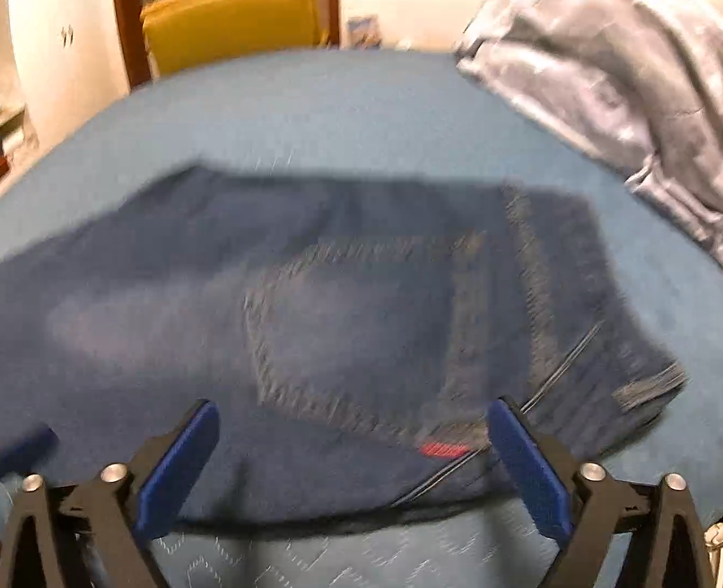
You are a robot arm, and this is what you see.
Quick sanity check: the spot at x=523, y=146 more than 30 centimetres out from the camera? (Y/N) Y.
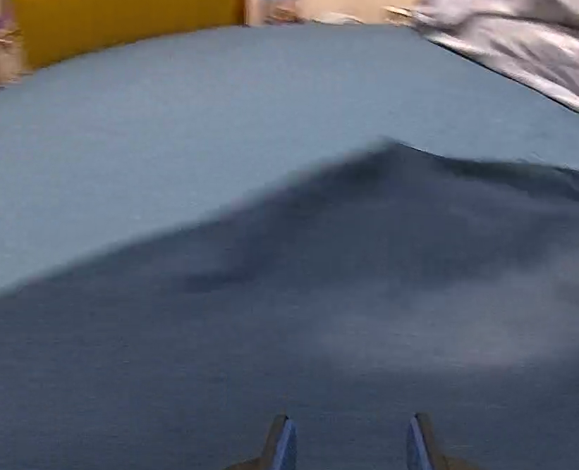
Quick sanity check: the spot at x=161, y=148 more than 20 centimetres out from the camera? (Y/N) Y.
